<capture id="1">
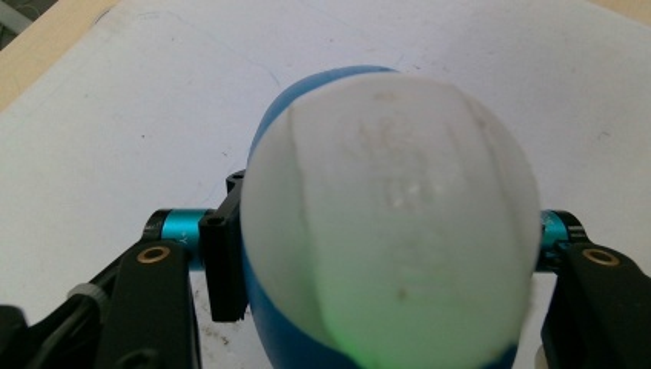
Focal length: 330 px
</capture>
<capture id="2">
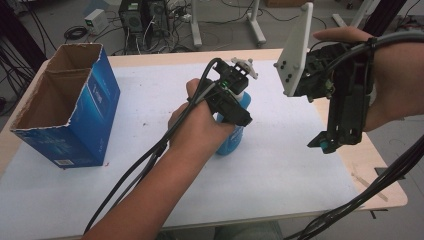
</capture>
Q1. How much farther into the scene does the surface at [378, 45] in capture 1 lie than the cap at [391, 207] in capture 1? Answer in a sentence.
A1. That's about 7.5 in.

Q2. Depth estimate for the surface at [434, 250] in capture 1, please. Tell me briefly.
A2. Estimated at 2.9 in.

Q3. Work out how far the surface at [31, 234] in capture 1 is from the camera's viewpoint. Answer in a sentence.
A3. Its depth is about 9.7 in.

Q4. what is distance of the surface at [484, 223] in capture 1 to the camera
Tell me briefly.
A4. About 3.1 in from the camera.

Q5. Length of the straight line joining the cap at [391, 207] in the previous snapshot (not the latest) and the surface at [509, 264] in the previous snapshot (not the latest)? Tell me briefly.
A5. Roughly 1.2 in.

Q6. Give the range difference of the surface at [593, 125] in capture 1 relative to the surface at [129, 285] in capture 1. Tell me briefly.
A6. Roughly 6.5 in farther from the camera.

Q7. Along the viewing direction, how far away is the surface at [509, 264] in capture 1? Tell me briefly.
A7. Depth: 3.1 in.

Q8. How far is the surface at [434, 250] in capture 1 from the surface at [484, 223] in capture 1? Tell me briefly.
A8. Around 0.6 in.

